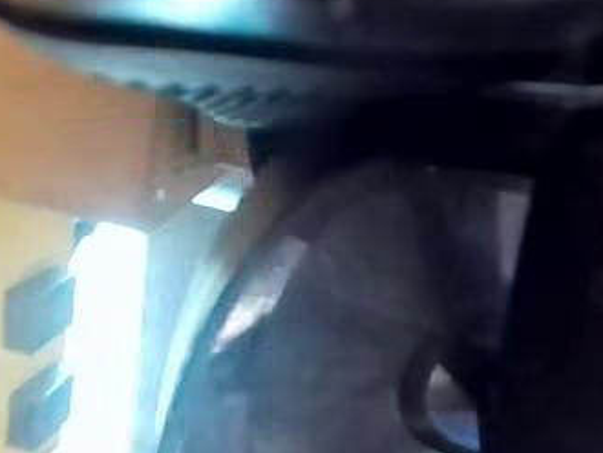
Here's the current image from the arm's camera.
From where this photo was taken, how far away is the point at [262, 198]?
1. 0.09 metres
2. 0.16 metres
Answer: 1.
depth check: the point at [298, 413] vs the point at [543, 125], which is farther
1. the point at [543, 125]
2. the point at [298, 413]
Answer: 2.
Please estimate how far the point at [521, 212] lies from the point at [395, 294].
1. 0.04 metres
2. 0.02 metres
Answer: 2.
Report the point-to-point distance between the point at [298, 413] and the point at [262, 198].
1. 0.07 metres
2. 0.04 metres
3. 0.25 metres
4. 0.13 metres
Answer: 2.
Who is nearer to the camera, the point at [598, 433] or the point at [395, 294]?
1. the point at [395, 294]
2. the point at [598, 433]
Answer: 2.
